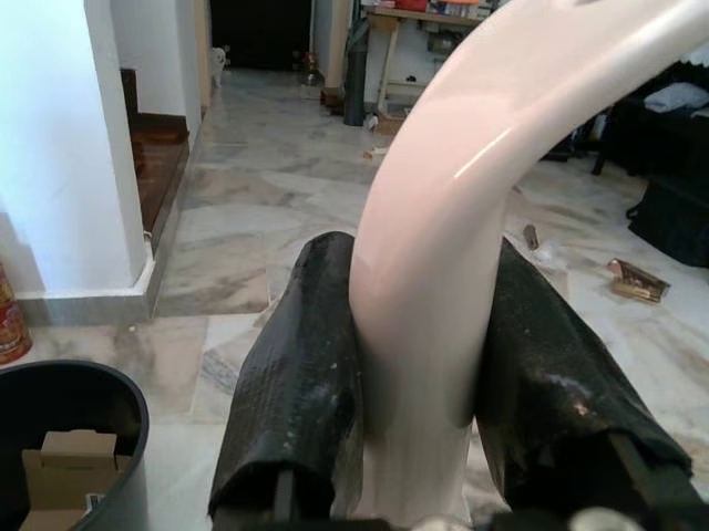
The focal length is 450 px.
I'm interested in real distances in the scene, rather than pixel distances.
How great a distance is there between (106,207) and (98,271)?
0.522 feet

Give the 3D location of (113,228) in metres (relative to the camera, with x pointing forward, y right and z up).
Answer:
(0.928, -0.520, 0.069)

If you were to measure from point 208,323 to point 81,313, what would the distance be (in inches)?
11.02

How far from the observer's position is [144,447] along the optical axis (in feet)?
1.625

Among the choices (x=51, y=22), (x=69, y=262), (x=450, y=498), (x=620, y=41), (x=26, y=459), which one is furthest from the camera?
(x=69, y=262)

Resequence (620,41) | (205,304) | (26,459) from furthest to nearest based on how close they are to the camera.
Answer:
(205,304), (26,459), (620,41)

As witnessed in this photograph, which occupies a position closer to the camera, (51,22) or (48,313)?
(51,22)

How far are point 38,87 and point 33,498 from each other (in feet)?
2.265

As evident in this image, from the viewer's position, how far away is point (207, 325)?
3.463 ft

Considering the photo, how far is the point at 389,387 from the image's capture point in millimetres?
65

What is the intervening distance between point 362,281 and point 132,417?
0.642m

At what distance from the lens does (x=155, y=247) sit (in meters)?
1.134

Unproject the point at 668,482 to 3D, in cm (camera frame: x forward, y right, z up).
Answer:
(6.3, 4.5, -3.2)

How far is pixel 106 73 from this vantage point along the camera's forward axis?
0.823 meters

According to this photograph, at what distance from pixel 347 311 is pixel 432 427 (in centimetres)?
2.5

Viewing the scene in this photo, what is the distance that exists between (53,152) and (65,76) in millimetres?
145

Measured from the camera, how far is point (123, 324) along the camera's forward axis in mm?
1022

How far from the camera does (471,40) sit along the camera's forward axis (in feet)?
0.246

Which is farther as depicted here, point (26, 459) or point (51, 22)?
point (51, 22)

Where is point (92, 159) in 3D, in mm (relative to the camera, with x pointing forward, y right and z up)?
(859, -524, 200)

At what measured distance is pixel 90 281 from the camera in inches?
38.43

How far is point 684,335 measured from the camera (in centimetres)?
125.6

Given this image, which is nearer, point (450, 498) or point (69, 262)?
point (450, 498)
